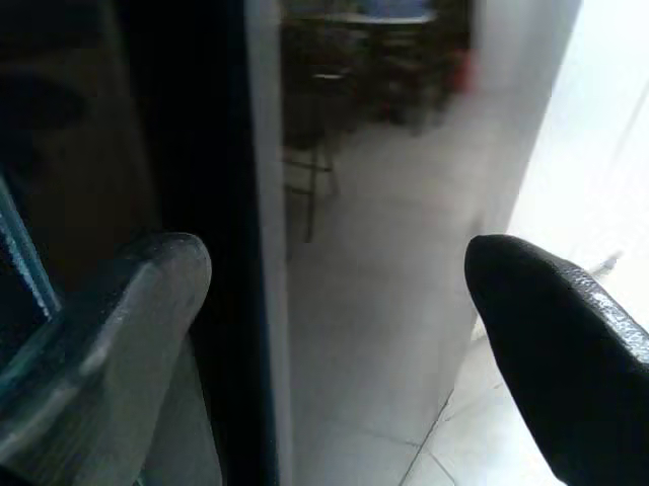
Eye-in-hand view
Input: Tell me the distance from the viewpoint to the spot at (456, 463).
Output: 834 mm.
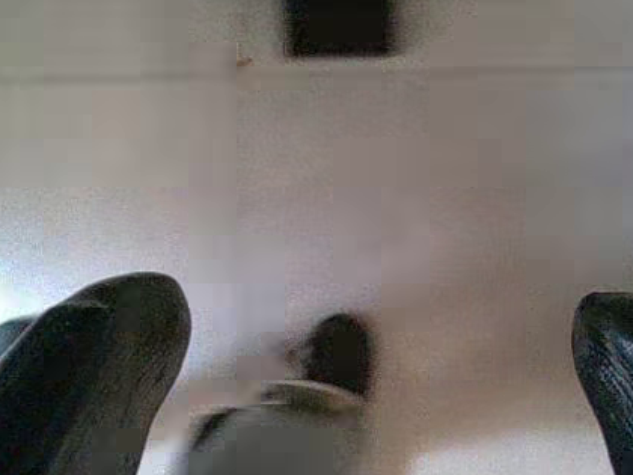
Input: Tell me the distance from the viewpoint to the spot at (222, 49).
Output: 641 mm.
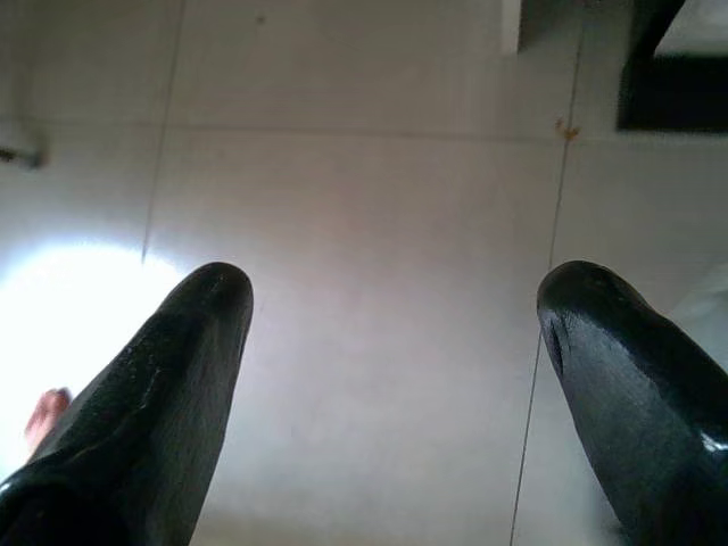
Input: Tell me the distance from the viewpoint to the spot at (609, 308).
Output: 79 mm.
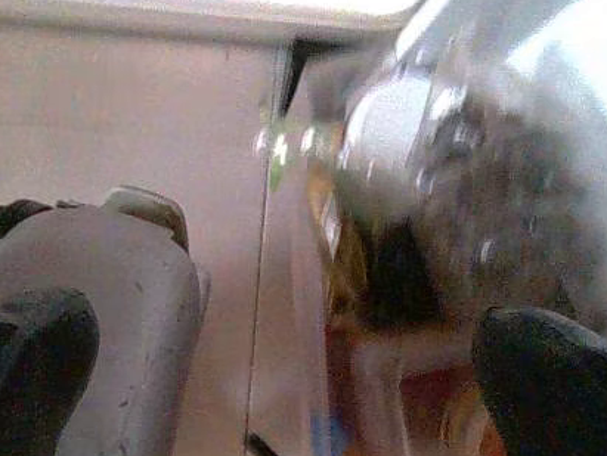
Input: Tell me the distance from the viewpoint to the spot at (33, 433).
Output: 74 mm.
